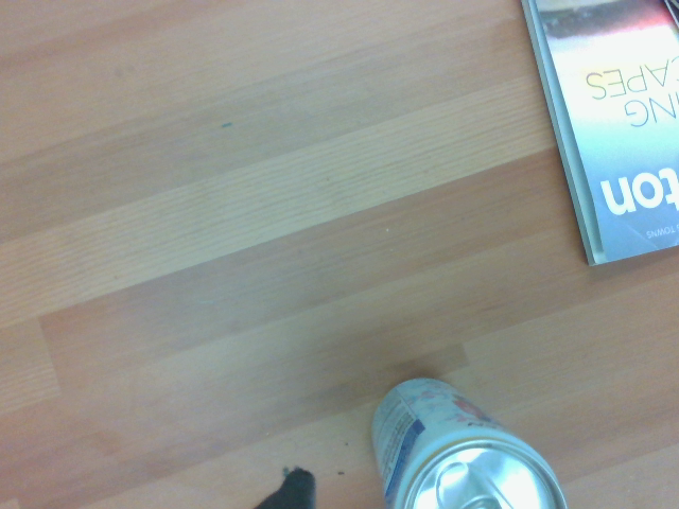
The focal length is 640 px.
what depth is point (447, 57) at
(A) 7.6 cm
(B) 81.1 cm
(C) 16.8 cm
(D) 36.9 cm
(D) 36.9 cm
What depth does the camera see point (129, 242) at?
(A) 69.0 cm
(B) 9.5 cm
(C) 18.4 cm
(D) 35.6 cm
(D) 35.6 cm
Range to point (186, 471)?
(A) 21.3 cm
(B) 34.5 cm
(B) 34.5 cm
Roughly how far is point (447, 57) from point (54, 313) in the actual scene?
(A) 16.4 cm
(B) 26.0 cm
(B) 26.0 cm
Report the point-to-point distance between point (162, 309) and point (369, 35).
(A) 19.3 cm
(B) 11.7 cm
(A) 19.3 cm
From point (129, 242), how far is point (186, 471)?
(A) 20.1 cm
(B) 12.7 cm
(B) 12.7 cm
